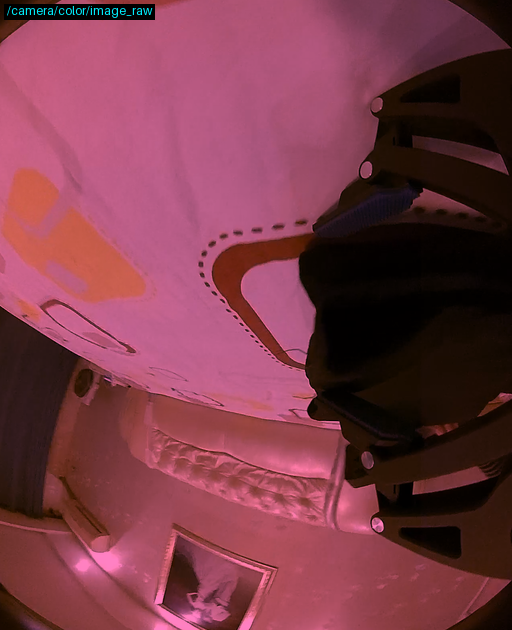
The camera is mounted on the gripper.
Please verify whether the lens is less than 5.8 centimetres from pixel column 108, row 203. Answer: no
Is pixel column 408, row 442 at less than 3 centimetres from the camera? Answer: no
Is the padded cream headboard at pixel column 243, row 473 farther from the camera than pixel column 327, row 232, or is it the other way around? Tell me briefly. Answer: Farther: the padded cream headboard at pixel column 243, row 473
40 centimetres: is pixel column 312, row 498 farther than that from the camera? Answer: yes
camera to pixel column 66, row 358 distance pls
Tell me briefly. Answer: Looks like 223.3 centimetres.
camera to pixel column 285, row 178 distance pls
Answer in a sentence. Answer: It's roughly 10.2 centimetres from the lens.
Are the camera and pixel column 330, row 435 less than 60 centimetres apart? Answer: no
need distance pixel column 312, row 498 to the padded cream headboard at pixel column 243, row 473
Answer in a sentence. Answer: I get 40.5 centimetres.
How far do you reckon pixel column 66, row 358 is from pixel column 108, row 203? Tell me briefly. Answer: Roughly 304.2 centimetres.
